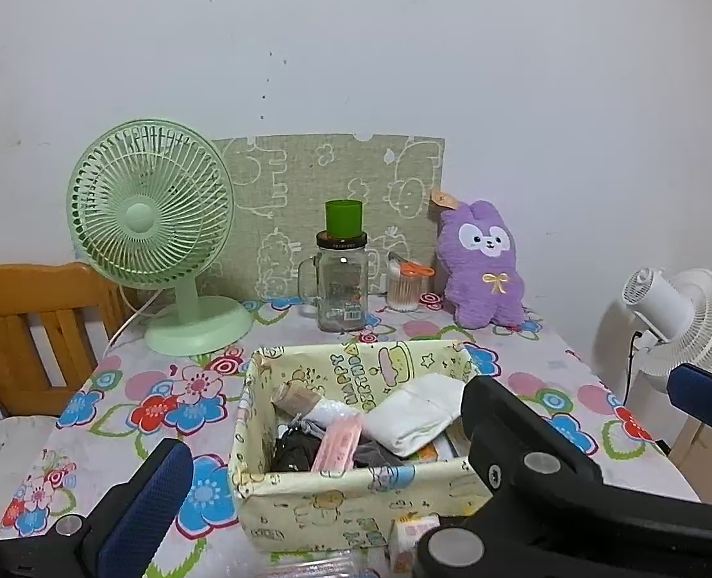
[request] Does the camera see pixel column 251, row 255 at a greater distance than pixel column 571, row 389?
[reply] yes
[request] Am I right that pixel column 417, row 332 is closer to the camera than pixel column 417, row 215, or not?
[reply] yes
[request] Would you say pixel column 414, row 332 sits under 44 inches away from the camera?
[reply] yes
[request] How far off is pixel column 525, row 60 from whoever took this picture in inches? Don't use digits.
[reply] twenty-three inches
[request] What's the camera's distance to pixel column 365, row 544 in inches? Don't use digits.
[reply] ten inches
